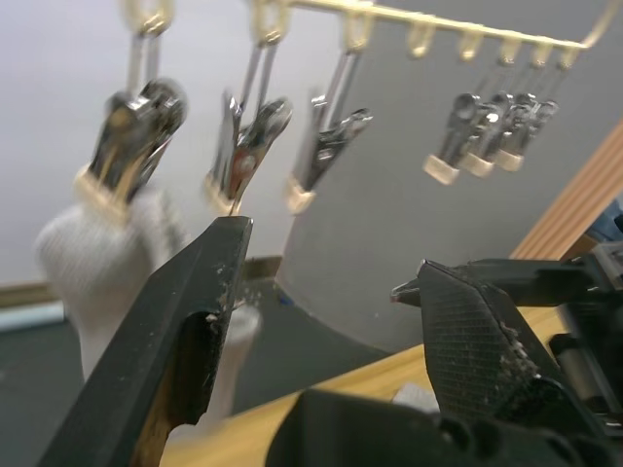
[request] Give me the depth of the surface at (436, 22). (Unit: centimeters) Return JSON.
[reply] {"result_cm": 18.4}
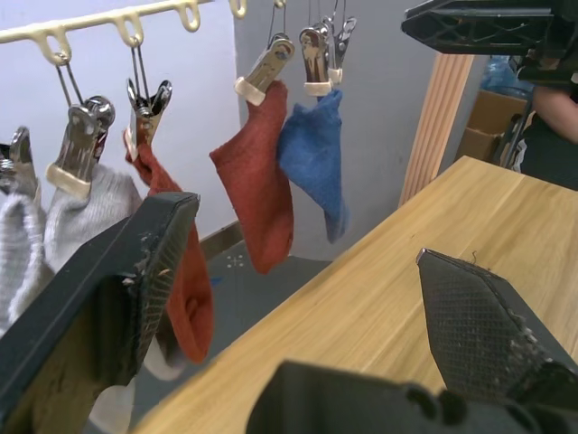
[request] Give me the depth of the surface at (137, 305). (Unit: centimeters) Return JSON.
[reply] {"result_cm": 6.5}
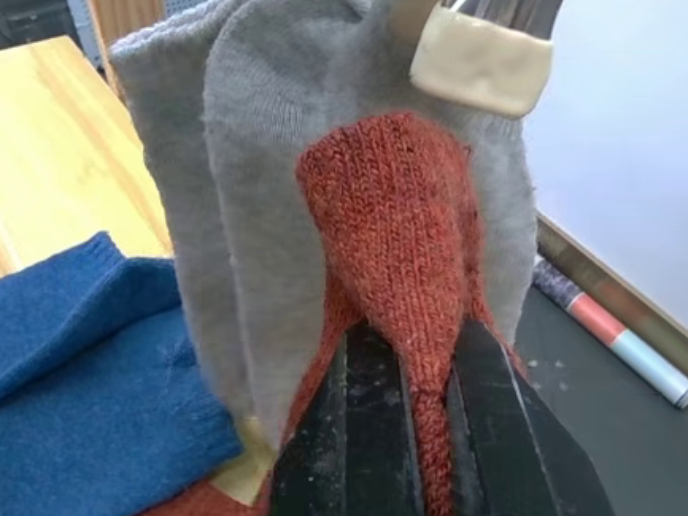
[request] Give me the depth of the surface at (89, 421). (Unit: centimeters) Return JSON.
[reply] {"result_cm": 25.5}
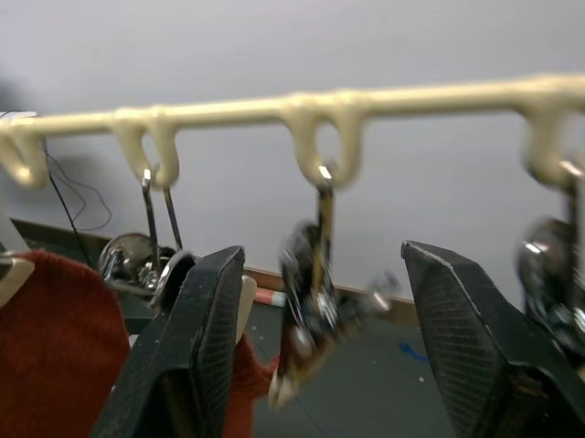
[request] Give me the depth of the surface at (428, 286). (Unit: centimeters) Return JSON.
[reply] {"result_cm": 8.9}
